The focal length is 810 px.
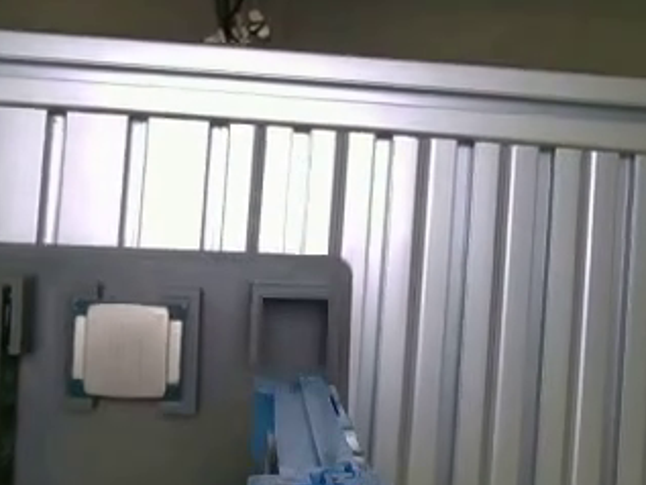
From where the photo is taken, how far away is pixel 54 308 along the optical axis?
14.29 inches

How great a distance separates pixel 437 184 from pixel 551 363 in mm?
102

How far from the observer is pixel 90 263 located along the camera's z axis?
0.367 metres

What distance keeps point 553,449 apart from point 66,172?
26.9 centimetres

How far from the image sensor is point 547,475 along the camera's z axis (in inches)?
15.43

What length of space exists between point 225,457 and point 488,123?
203 mm

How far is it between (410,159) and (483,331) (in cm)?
9.0

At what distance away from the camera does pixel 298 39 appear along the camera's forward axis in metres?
1.213

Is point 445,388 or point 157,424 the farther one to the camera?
point 445,388

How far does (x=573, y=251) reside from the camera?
0.399 m

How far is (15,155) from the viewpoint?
37.4 centimetres

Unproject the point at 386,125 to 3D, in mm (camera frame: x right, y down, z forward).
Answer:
(30, -57, 392)

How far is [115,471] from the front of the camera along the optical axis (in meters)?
0.363

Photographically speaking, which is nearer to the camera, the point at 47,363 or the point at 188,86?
the point at 47,363

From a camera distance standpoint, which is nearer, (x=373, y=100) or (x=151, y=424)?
(x=151, y=424)

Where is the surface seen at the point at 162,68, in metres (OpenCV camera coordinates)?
(-0.078, -0.084, 0.382)

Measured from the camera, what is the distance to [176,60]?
382 mm

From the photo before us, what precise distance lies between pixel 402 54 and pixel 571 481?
928 mm

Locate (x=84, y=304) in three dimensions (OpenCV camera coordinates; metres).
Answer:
(-0.108, 0.028, 0.356)

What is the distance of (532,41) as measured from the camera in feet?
4.118

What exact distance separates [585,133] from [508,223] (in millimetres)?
59
